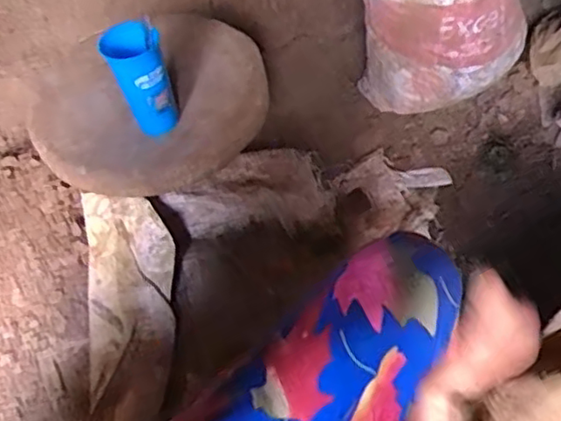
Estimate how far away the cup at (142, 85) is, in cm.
86.5
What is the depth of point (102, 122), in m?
0.96
